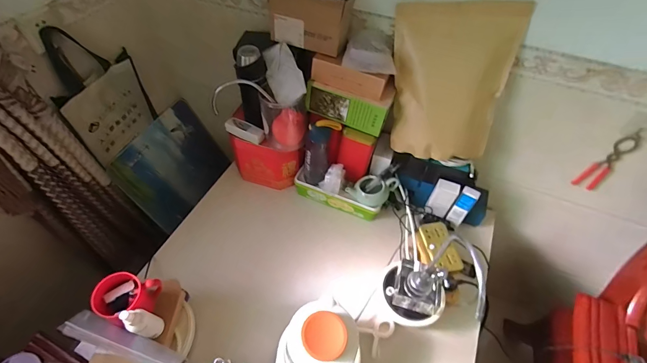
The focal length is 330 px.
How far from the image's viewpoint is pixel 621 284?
2.693 feet

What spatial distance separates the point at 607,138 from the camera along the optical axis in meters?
0.736

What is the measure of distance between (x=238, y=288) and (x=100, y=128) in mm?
589

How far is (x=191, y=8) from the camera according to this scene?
1.052 m

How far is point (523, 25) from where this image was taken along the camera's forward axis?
62.8 cm

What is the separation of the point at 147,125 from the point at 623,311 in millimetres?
1375

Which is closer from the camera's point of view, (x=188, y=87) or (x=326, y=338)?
(x=326, y=338)

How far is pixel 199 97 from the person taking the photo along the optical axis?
1231 mm

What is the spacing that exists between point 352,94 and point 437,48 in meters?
0.200

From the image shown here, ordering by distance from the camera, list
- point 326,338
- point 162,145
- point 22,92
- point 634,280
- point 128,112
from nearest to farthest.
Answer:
point 326,338
point 22,92
point 634,280
point 128,112
point 162,145

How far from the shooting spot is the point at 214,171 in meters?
1.316

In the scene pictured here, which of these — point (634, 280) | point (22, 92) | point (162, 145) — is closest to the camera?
point (22, 92)

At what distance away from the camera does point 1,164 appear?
639 millimetres

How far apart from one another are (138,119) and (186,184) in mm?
290

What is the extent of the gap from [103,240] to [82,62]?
483mm

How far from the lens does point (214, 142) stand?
1318 millimetres

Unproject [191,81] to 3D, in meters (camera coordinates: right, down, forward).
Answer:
(-0.482, -0.366, 1.178)

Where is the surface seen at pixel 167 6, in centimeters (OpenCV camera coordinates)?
(-48.1, -54.1, 98.5)

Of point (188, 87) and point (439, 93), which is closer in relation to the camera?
point (439, 93)

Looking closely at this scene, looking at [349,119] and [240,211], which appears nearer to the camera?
[349,119]

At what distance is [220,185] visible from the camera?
97.6cm

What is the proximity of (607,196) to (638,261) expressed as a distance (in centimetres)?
15.5

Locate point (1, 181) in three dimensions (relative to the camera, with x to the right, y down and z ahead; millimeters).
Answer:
(-669, -1, 658)
